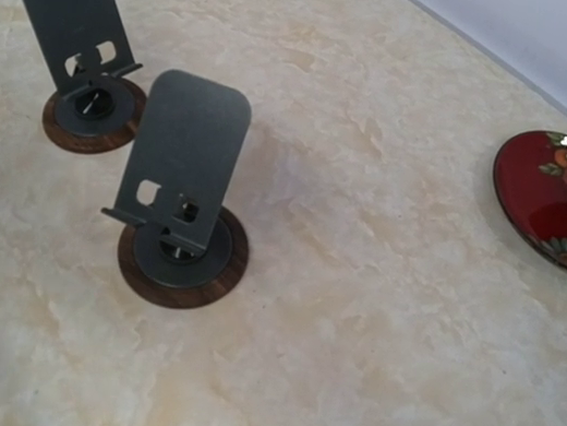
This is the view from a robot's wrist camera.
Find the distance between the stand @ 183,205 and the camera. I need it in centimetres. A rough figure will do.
34
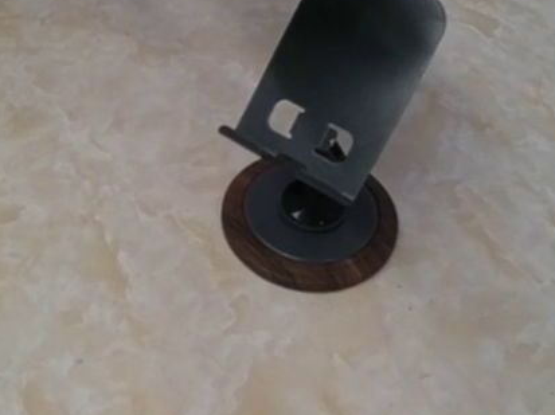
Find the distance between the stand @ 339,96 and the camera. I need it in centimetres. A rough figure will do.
30
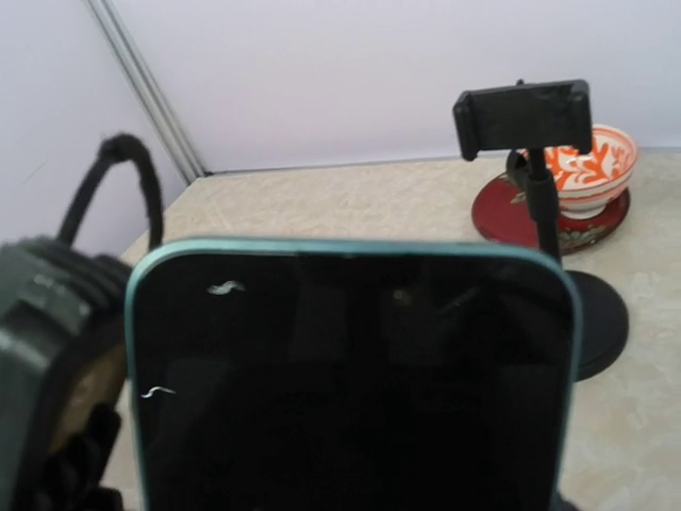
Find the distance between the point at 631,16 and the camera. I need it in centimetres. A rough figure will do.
50
